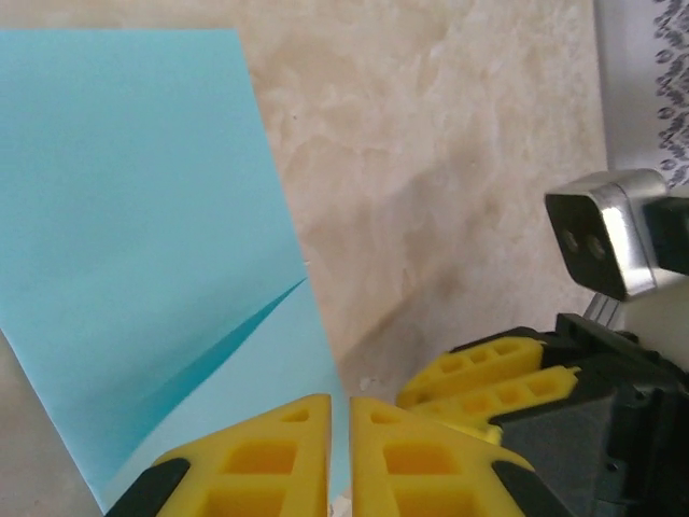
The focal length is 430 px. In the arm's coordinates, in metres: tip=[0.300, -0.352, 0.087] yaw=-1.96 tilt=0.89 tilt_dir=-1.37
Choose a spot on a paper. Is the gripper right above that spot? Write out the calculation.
Paper: pixel (152, 257)
Going straight down, the gripper lands at: (193, 363)
Error right in the image ≈ -0.013 m
Error up in the image ≈ 0.036 m
Image right, in the arm's axes = (cos(yaw), sin(yaw)) = (cos(-1.96), sin(-1.96)) = (-0.379, -0.925)
Image up, in the arm's axes = (-sin(yaw), cos(yaw)) = (0.925, -0.379)
Move = error right × image right + error up × image up = -0.013 × (-0.379, -0.925) + 0.036 × (0.925, -0.379) = (0.038, -0.002) m
New position = tip + move = (0.300, -0.352) + (0.038, -0.002) = (0.338, -0.354) m
Distance to move = √(0.038² + (-0.002)²) = 0.038 m
Lined up (within 0.02 m)? 0.038 ≥ 0.02, so no
